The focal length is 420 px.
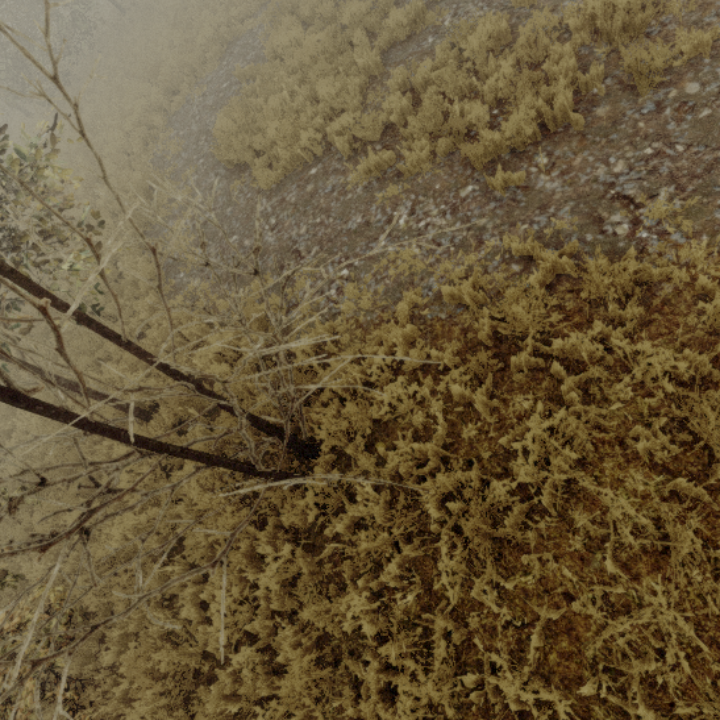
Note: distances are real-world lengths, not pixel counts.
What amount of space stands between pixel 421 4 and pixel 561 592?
411 inches

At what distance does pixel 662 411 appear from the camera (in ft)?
13.0

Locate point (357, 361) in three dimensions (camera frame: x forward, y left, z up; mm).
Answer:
(5837, 38, -11)

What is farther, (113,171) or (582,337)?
(113,171)

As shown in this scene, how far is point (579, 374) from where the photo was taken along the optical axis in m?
4.44

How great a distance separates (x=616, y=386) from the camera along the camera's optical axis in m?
3.95

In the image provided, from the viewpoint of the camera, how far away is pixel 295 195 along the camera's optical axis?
8397 millimetres

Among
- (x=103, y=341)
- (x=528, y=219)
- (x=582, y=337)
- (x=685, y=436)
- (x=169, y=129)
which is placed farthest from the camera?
(x=169, y=129)

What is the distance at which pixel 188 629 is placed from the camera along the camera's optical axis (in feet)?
16.9

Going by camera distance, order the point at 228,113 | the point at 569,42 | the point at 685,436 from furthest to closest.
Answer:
the point at 228,113, the point at 569,42, the point at 685,436

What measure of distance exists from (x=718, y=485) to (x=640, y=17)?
6164mm

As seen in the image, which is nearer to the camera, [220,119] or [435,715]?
[435,715]

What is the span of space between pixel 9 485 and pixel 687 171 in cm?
1217

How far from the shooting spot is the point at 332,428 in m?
5.09

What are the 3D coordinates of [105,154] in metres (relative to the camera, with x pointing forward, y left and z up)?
(13.71, 8.36, 6.77)

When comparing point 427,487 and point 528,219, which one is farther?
point 528,219

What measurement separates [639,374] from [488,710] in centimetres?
324

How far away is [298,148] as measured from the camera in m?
8.63

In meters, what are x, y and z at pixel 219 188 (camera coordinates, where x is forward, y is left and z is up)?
(10.10, 3.41, 4.15)

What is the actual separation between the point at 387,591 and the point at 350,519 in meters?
0.82

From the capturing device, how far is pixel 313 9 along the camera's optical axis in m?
11.4

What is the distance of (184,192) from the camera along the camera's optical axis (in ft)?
35.5

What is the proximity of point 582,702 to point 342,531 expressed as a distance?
8.31ft
